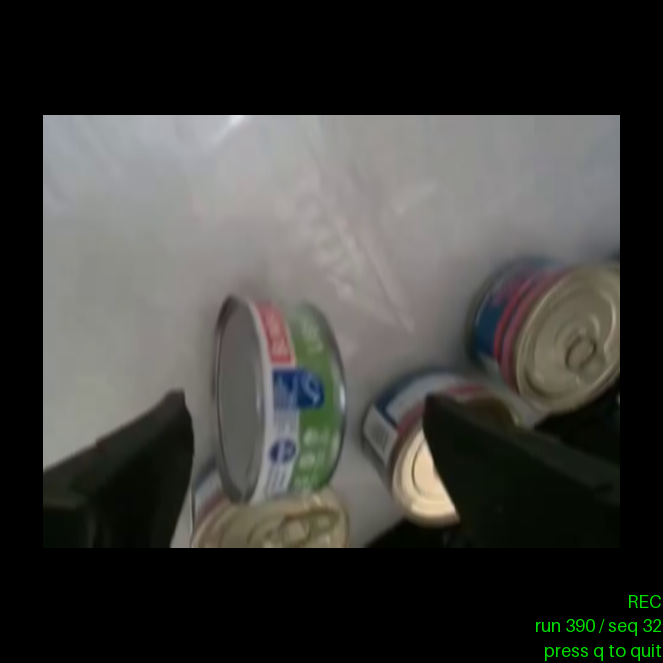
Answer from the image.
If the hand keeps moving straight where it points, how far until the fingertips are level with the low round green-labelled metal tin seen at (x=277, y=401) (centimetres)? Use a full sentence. Looking down the gripper's axis, the fingertips are behind the low round green-labelled metal tin seen at (x=277, y=401) by 2.0 cm.
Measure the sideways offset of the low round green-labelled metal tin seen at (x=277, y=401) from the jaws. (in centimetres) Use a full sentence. The left/right displacement of the low round green-labelled metal tin seen at (x=277, y=401) relative to the tool tip is 1.1 cm to the left.
